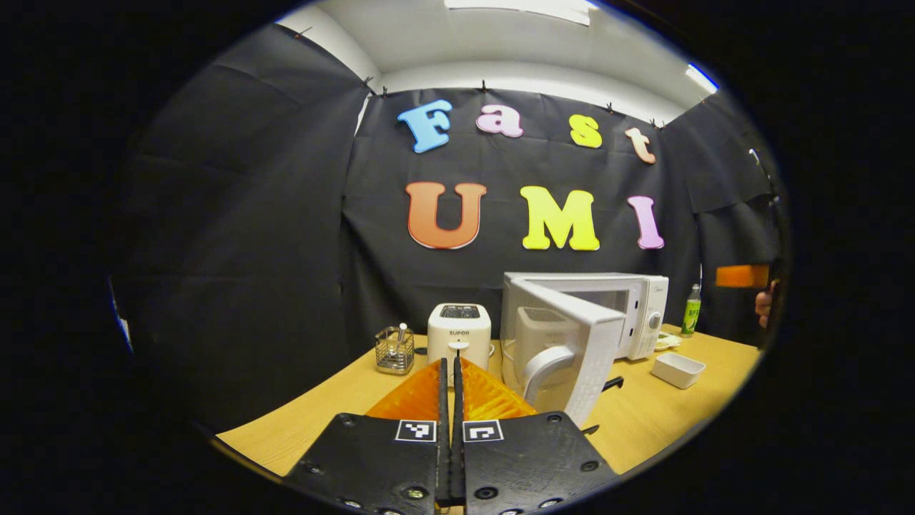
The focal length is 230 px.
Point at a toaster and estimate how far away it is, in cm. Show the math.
Pixel: (460, 335)
Opposite edges: (427, 344), (490, 344)
Apparent size = 490 - 427 = 63 px
Real size ~ 10.8 cm
Depth = focal length * real size / apparent size = 230 * 10.8 / 63 = 39.4 cm
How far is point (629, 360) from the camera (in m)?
0.388
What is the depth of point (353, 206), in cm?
76.6
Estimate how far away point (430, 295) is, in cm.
76.6
